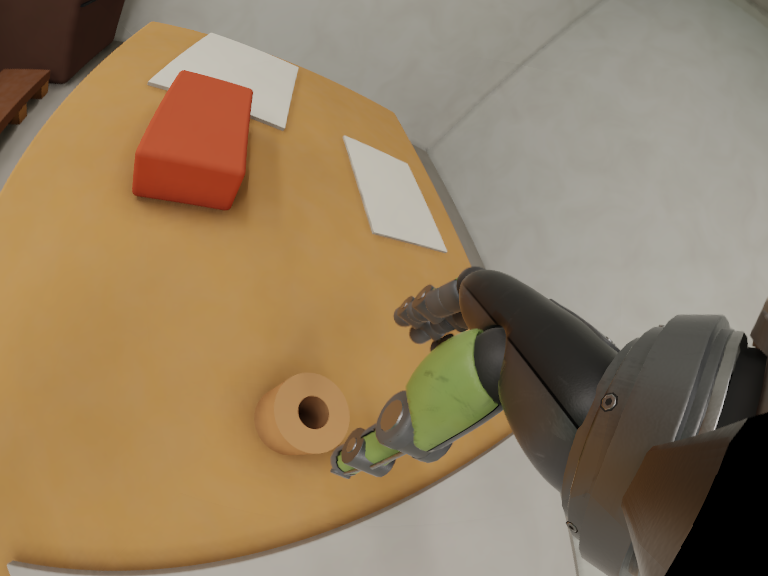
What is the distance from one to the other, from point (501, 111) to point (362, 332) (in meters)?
3.103

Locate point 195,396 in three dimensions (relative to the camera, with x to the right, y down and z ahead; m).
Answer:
(-0.165, 0.095, 0.218)

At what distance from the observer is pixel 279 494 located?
21.8 cm

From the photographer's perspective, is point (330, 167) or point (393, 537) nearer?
point (393, 537)

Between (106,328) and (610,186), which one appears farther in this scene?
(610,186)

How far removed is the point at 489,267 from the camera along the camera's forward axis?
2623mm

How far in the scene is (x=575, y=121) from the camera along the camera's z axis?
1.978 meters

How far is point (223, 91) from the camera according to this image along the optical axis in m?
0.327

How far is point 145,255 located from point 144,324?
75 mm

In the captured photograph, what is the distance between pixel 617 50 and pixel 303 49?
110.44 inches

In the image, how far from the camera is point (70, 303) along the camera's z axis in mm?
167

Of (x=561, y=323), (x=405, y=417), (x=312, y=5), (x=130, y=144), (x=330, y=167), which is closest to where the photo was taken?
(x=561, y=323)

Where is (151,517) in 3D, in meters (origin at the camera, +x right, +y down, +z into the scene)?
(-0.183, 0.181, 0.138)

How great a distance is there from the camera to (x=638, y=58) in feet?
4.610

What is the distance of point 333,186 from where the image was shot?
0.495m

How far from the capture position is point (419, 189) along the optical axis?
69.7 cm

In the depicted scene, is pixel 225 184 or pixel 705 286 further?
pixel 705 286

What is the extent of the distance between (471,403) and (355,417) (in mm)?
260

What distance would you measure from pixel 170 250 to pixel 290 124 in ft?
1.233

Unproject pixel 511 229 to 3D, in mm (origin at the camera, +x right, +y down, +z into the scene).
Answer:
(1123, -515, 2472)

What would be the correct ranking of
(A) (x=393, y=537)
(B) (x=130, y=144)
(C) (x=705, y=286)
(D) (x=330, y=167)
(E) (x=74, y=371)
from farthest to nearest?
(C) (x=705, y=286), (D) (x=330, y=167), (B) (x=130, y=144), (A) (x=393, y=537), (E) (x=74, y=371)

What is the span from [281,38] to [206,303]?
2.531m

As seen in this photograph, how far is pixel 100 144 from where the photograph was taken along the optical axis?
23.5cm
